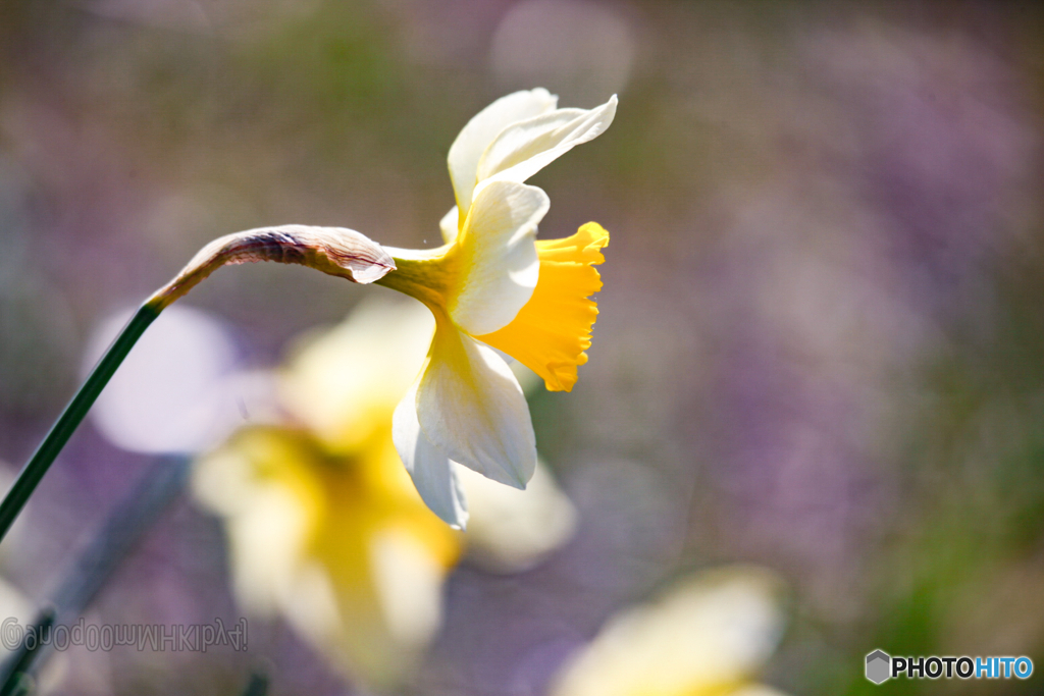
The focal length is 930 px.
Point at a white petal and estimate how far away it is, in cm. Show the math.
Position in the image: (475, 409)
Edge pixels: (435, 330), (521, 486)
Size in pixels = sqrt((521 - 435)^2 + (486 - 330)^2) = 178 px
Physical size ≈ 3.1 cm
Distance from the camera = focal length * physical size / size in pixels = 930 * 3.1 / 178 = 16.2 cm
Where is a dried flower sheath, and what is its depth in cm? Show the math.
Position in the image: (284, 250)
Edge pixels: (148, 300), (380, 246)
Size in pixels = sqrt((380 - 148)^2 + (300 - 246)^2) = 238 px
Physical size ≈ 3.6 cm
Distance from the camera = focal length * physical size / size in pixels = 930 * 3.6 / 238 = 14.1 cm
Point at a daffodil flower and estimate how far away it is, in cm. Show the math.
Position in the image: (496, 299)
Edge pixels: (452, 524), (539, 89)
Size in pixels = sqrt((539 - 452)^2 + (524 - 89)^2) = 444 px
Physical size ≈ 7.9 cm
Distance from the camera = focal length * physical size / size in pixels = 930 * 7.9 / 444 = 16.5 cm
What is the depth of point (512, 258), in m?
0.153
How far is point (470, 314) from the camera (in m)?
0.158
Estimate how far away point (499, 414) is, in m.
0.162
